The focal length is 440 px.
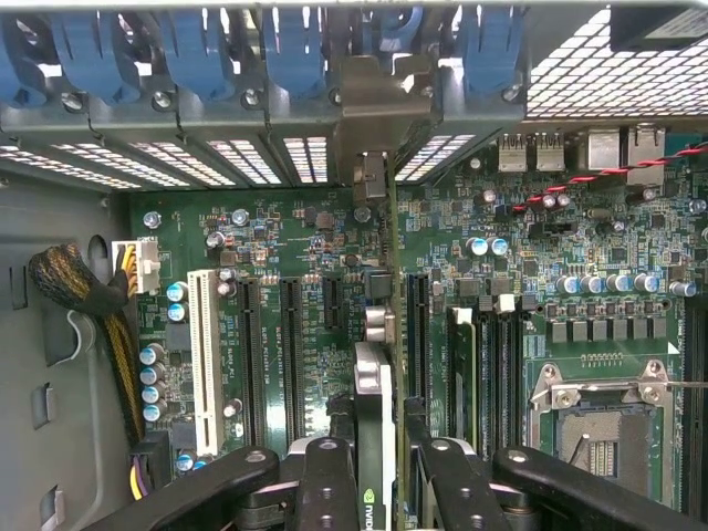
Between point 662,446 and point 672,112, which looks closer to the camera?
point 672,112

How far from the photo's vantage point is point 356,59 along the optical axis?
96 millimetres

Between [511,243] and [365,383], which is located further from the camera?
[511,243]

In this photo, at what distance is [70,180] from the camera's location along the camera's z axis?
15.8cm

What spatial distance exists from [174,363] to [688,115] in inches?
9.95

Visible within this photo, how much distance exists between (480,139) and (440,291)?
102 millimetres

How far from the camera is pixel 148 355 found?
20.4 cm

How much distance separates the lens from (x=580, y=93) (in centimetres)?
14.7

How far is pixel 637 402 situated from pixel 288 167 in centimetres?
21.0

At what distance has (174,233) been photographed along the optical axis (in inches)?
8.16

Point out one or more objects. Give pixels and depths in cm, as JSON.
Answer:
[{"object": "gpu", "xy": [374, 415], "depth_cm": 13.2}, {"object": "green motherboard", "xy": [289, 254], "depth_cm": 21.0}]

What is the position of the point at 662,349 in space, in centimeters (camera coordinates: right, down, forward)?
(15.9, 4.0, 22.1)

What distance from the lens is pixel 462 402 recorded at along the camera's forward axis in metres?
0.212

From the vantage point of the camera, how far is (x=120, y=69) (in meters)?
0.088

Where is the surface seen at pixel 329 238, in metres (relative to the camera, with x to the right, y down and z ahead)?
(-0.011, -0.016, 0.211)

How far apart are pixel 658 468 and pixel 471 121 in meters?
0.225

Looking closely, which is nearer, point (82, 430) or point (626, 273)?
point (82, 430)

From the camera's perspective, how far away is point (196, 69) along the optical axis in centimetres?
8.8
